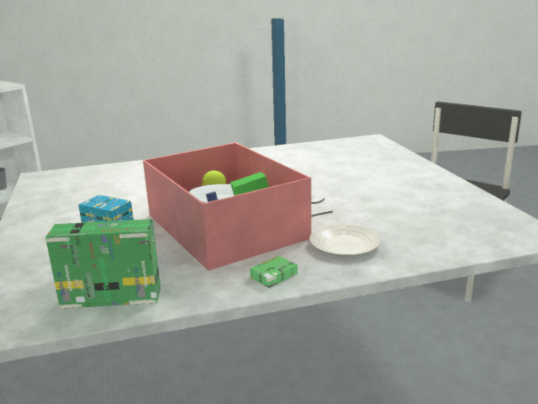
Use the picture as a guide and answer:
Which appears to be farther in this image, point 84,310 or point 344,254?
point 344,254

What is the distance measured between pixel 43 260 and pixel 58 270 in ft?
0.899

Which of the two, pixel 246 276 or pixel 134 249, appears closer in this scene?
pixel 134 249

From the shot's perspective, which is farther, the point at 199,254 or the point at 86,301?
the point at 199,254

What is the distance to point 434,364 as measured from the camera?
2.209 meters

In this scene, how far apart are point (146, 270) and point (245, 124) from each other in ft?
11.516

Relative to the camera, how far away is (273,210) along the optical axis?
52.77 inches

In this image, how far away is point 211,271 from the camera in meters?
1.290

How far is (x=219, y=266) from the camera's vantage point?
4.288 ft

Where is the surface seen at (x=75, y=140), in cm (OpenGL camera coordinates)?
(-157.7, 50.3, -444.6)

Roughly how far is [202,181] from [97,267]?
1.723ft

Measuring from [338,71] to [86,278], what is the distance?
368.8cm

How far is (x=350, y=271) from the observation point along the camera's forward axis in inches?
50.03

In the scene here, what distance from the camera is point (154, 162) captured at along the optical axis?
5.126 ft

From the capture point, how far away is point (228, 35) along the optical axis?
427.9 cm

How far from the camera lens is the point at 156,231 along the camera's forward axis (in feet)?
4.931

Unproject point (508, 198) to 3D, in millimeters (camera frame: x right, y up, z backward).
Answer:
(1666, 26, -3806)

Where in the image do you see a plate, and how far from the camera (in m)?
(345, 239), 1.417 m
